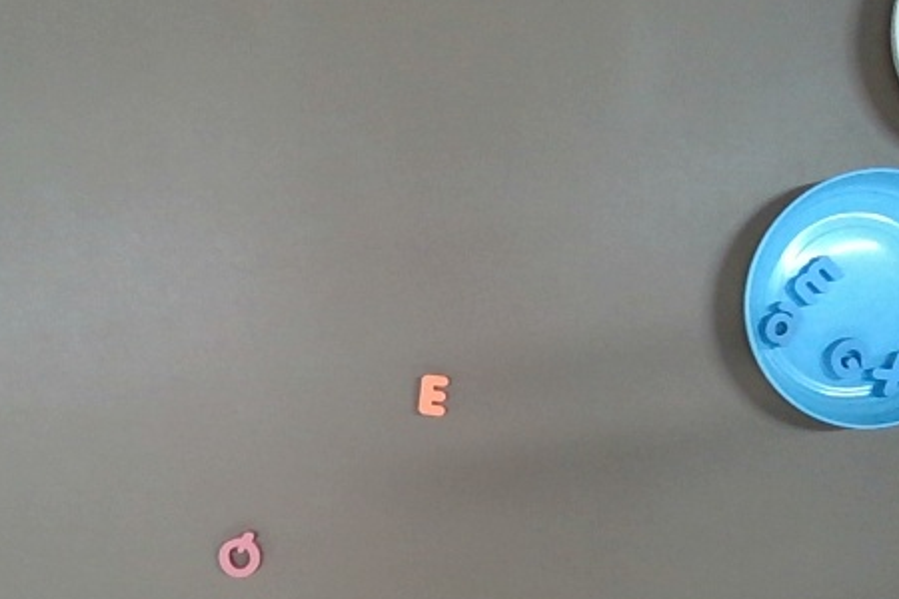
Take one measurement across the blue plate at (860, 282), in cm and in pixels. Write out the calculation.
Actual span ≈ 19.5 cm
Edges: (859, 172), (859, 428)
Apparent span = 428 − 172 = 256 px
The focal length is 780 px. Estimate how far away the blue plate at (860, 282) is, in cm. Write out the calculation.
Depth = focal length × actual span / apparent span = 780 × 19.5 / 256 = 59.4 cm
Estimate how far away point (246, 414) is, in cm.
61.8
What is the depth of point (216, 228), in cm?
60.6
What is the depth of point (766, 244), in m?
0.586
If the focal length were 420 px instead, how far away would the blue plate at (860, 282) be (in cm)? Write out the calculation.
Depth = focal length × actual span / apparent span = 420 × 19.5 / 256 = 32.0 cm
